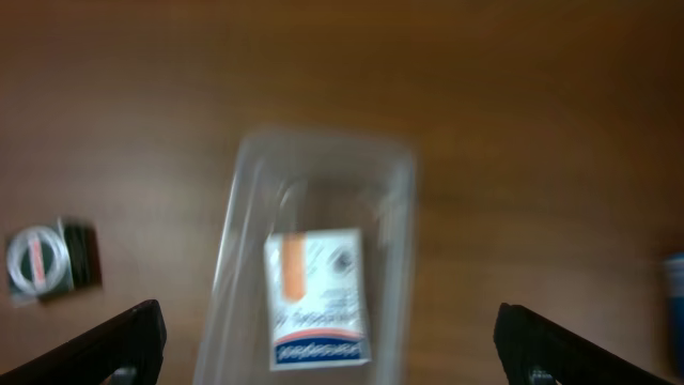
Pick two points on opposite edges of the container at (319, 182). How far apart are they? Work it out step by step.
Actual span: about 17.5 cm
Edge pixels: (219, 255), (411, 274)
Apparent span = sqrt((411 - 219)^2 + (274 - 255)^2) = 193 px
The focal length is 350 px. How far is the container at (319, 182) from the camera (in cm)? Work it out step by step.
Distance = focal length * actual span / apparent span = 350 * 17.5 / 193 = 31.7 cm
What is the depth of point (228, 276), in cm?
31.3
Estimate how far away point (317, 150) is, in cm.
33.2
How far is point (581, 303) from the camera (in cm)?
30.0
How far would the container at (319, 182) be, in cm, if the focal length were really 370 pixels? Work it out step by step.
Distance = focal length * actual span / apparent span = 370 * 17.5 / 193 = 33.5 cm
